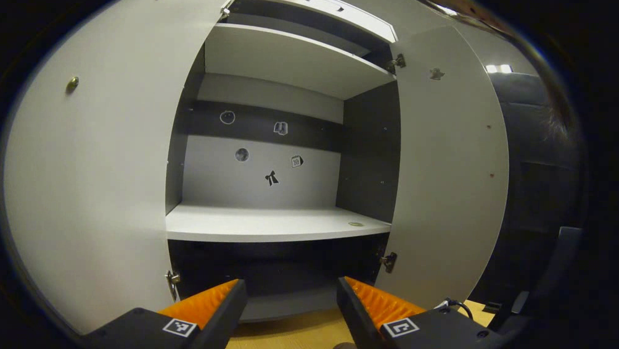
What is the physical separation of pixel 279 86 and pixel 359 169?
395mm

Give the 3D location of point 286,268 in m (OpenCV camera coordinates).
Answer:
(-0.061, 0.299, 0.494)

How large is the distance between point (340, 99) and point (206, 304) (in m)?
0.745

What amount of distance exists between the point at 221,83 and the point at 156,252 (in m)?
0.547

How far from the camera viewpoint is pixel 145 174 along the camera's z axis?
0.151 m

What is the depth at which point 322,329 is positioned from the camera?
0.353 meters

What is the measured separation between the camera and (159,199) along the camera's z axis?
0.655 ft

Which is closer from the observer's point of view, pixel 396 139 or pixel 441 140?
pixel 441 140

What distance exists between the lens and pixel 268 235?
29.2 centimetres

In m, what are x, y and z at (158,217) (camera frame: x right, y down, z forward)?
(-0.190, 0.058, 0.189)

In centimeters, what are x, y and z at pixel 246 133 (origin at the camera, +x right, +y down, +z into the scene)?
(-18.1, -13.7, 54.2)

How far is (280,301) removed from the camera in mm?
330

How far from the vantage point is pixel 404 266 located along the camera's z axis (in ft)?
1.203

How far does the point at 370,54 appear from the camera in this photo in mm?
552

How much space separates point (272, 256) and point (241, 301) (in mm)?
484

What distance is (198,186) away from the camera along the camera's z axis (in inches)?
19.09

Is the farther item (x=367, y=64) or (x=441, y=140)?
(x=367, y=64)

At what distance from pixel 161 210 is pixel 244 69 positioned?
49.7cm

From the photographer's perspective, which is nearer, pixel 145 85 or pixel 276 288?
pixel 145 85

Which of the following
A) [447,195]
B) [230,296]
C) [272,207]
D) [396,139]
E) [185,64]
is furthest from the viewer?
[272,207]

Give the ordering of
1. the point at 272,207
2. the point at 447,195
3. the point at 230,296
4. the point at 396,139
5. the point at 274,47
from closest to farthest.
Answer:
the point at 230,296 → the point at 447,195 → the point at 274,47 → the point at 396,139 → the point at 272,207

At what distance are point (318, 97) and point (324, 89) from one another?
43mm

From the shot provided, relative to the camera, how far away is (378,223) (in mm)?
445
